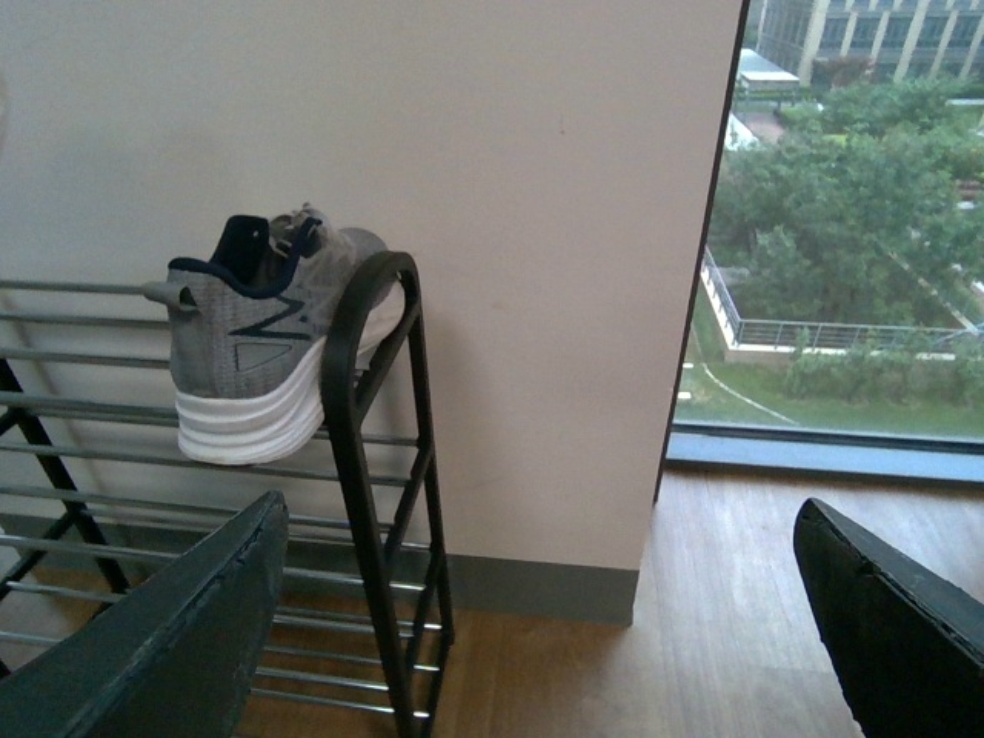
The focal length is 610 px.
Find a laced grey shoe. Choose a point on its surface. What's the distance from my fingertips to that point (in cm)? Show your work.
Where the fingertips would meet: at (540, 513), depth ≈ 10.0 cm
Laced grey shoe: at (251, 311), depth ≈ 34.6 cm
Ahead = object depth − fingertip depth = 34.6 − 10.0 = 24.6 cm
Right of the fingertips ≈ -14.4 cm
Down from the fingertips ≈ -5.9 cm
Distance = √(ahead² + right² + down²) = √(24.6² + (-14.4)² + (-5.9)²) = 29.1 cm
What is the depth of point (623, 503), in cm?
70.9
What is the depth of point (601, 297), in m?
0.566
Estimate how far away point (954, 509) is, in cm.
102.1
